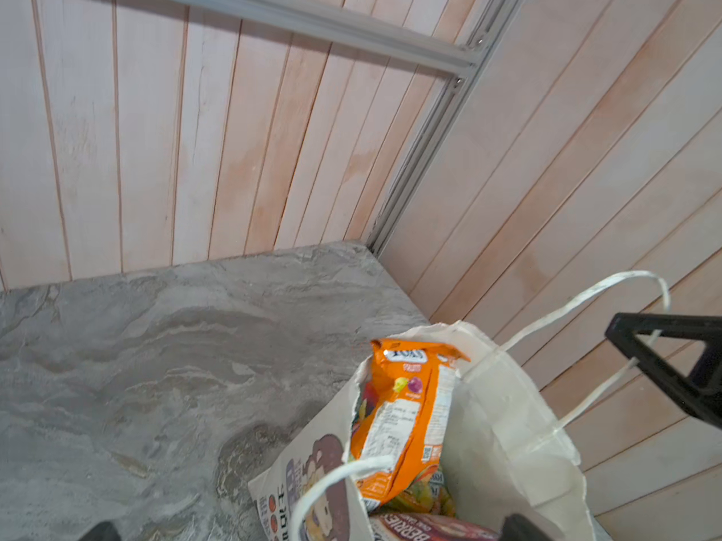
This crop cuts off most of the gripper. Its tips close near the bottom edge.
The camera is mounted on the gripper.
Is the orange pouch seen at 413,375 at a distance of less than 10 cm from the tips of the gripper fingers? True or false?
false
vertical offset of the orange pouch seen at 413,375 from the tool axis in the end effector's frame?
down: 8.4 cm
